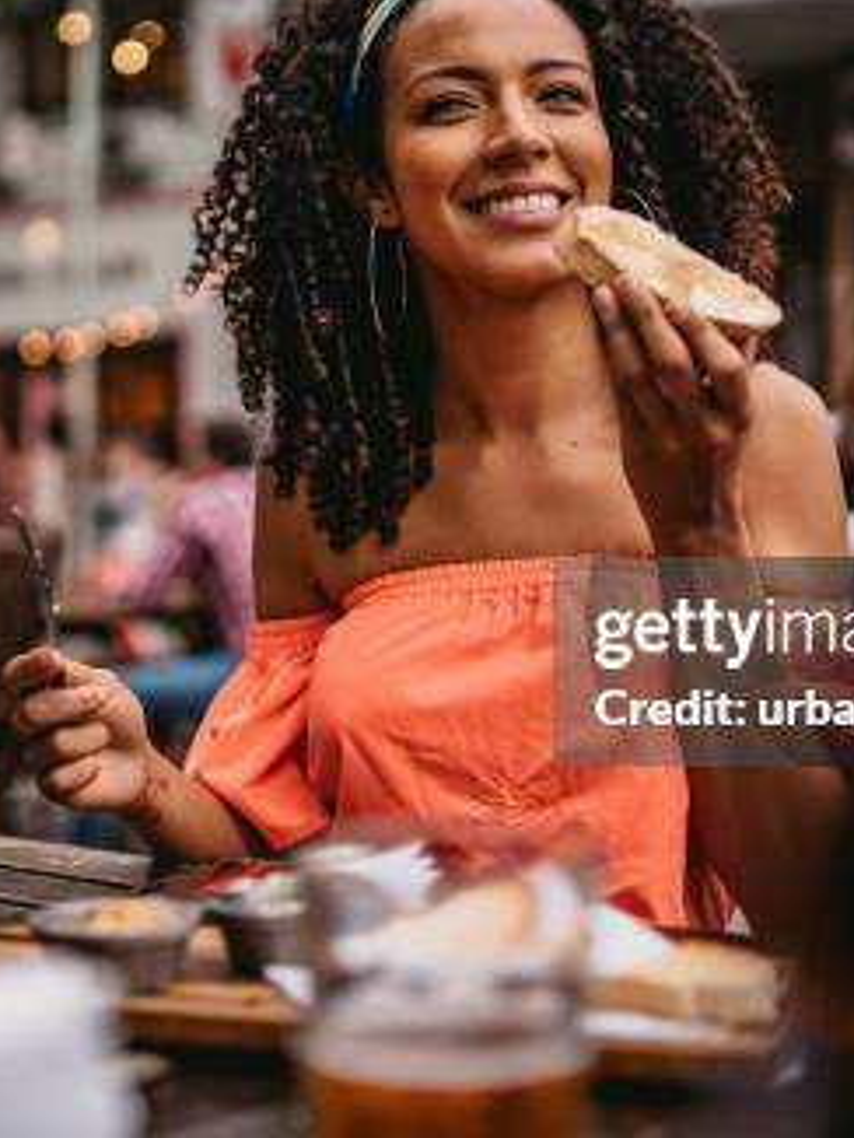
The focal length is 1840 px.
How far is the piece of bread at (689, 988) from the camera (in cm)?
113.1
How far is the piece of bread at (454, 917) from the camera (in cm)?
87.0
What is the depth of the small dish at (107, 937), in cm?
124.9
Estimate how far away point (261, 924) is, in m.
1.25
